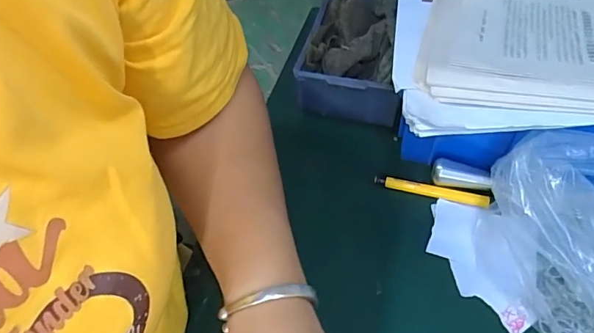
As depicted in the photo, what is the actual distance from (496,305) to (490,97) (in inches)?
5.54

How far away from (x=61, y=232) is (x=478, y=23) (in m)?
0.30

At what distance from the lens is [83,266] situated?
17.2 cm

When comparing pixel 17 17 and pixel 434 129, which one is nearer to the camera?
pixel 17 17

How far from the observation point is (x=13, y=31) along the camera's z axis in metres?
0.14

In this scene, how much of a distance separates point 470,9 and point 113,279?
0.30 metres

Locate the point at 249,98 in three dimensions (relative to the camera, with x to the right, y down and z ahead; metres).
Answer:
(-0.032, -0.046, 0.299)

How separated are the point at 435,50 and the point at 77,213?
0.824 feet

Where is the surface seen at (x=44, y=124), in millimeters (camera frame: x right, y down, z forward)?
(-87, -15, 156)

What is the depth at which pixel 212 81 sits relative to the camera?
0.800 feet

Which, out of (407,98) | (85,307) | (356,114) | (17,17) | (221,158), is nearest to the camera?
(17,17)

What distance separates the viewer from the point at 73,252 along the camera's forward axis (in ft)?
0.55

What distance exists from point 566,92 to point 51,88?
0.27 m

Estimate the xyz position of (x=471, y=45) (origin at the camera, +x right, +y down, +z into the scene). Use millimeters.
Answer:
(123, -86, 302)

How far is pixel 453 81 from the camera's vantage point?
0.28m

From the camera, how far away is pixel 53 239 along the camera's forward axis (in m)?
0.16

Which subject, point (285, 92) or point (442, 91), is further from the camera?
point (285, 92)

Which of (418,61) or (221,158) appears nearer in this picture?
(221,158)

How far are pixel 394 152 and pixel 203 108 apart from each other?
19.2cm

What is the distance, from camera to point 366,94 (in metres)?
0.36

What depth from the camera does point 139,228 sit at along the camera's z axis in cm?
18.8

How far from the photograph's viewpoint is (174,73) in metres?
0.22

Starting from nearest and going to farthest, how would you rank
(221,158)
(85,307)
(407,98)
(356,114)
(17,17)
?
(17,17), (85,307), (221,158), (407,98), (356,114)
